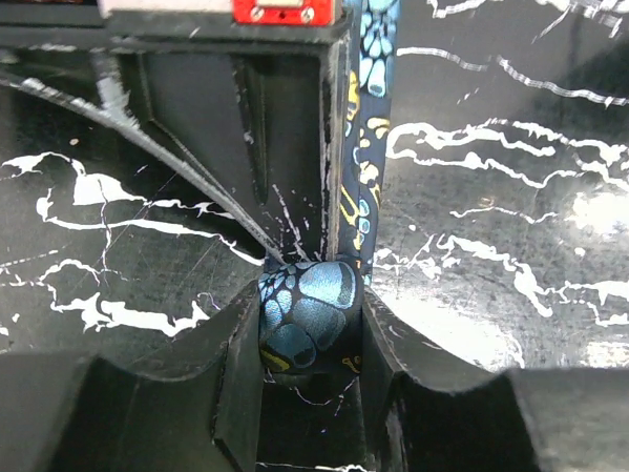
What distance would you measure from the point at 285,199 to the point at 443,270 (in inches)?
3.02

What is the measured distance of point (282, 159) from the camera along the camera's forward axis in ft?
0.383

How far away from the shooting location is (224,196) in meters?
0.127

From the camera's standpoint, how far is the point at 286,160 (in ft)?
0.383

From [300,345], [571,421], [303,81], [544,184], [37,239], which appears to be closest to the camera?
[571,421]

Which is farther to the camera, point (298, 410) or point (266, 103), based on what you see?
point (298, 410)

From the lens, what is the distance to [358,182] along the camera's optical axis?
15.3 centimetres

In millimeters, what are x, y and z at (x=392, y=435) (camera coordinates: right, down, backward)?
(15, 38, -76)

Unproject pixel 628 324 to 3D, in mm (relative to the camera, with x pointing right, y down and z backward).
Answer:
(130, 36, -165)

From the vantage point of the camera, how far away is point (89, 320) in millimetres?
145

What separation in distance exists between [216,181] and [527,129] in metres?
0.146

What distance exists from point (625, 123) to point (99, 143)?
0.238 meters

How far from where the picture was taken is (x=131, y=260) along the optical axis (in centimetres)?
15.3

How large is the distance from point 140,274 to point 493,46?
7.54 inches

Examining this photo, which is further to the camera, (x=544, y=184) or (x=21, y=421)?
(x=544, y=184)

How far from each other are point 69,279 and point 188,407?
116mm

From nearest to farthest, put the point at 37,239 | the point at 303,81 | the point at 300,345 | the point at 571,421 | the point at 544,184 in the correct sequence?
1. the point at 571,421
2. the point at 303,81
3. the point at 300,345
4. the point at 37,239
5. the point at 544,184

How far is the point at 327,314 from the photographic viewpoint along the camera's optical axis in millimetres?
124

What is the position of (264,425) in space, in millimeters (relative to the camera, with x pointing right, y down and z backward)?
(-18, 66, -141)

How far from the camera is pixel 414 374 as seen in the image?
71 millimetres

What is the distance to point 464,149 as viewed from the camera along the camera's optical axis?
18.1 centimetres

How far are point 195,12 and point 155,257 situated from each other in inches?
3.66
